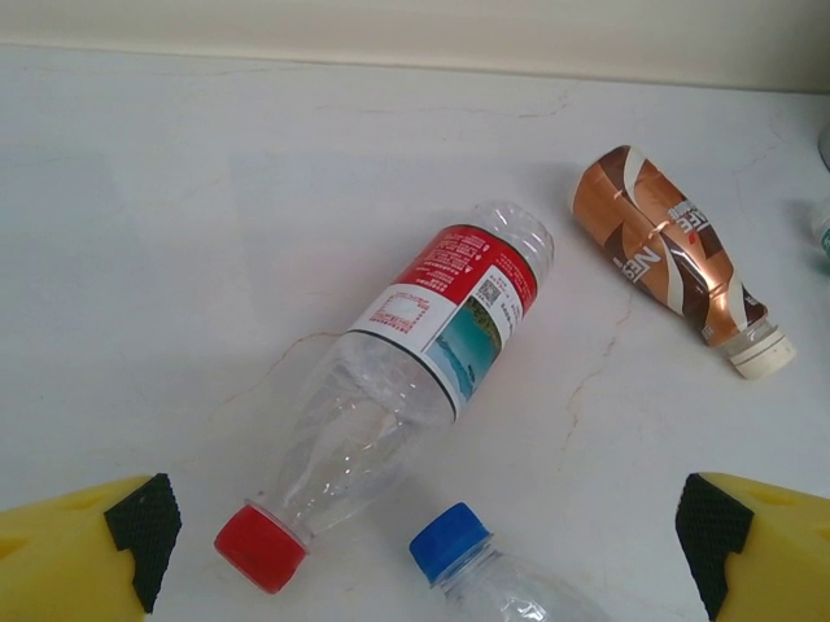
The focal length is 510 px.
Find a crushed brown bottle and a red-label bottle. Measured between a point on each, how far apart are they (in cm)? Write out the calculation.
Crushed brown bottle: pixel (669, 253), depth ~ 30.4 cm
Red-label bottle: pixel (415, 376), depth ~ 22.0 cm
Gap across the image ~ 16.5 cm
Depth gap = 30.4 - 22.0 = 8.4 cm
Straight-line distance = sqrt(gap across the image**2 + depth gap**2) = sqrt(16.5**2 + 8.4**2) = 18.5 cm
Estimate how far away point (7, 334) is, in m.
0.26
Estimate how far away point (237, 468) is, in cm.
23.8
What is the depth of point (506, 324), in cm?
25.6
